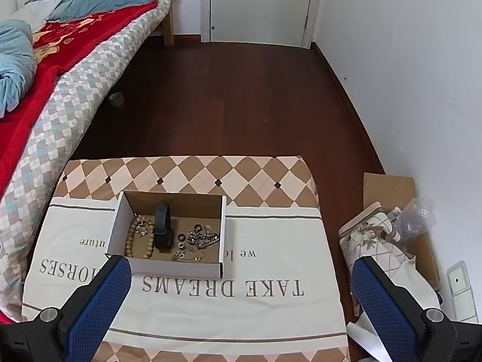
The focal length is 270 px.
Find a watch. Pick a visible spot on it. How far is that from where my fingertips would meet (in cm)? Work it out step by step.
Where the fingertips would meet: at (243, 255), depth ≈ 12.9 cm
Watch: at (163, 223), depth ≈ 41.8 cm
Ahead = object depth − fingertip depth = 41.8 − 12.9 = 28.9 cm
Right of the fingertips ≈ -12.7 cm
Down from the fingertips ≈ 3.1 cm
Distance = √(ahead² + right² + down²) = √(28.9² + (-12.7)² + 3.1²) = 31.7 cm
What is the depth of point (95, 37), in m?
0.973
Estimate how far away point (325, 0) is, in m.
1.658
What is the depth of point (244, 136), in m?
1.306
